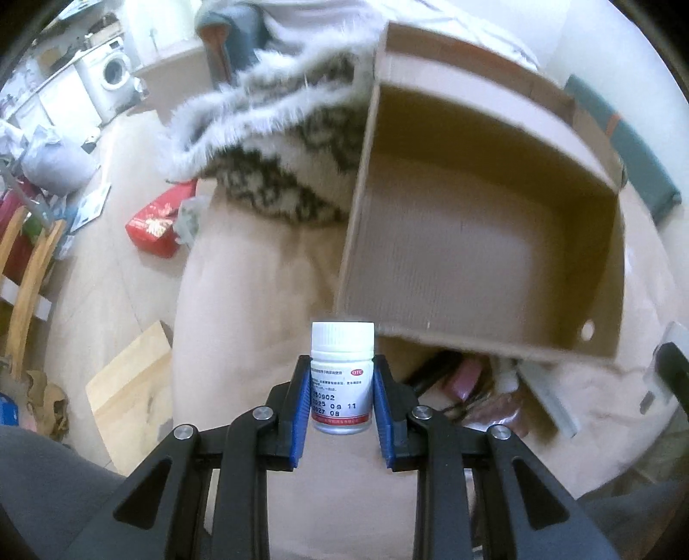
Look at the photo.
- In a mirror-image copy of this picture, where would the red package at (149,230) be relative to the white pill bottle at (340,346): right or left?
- right
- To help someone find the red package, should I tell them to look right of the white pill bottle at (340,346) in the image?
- no
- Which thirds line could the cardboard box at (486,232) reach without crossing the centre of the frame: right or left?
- right
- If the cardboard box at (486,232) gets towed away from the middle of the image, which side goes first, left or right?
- right
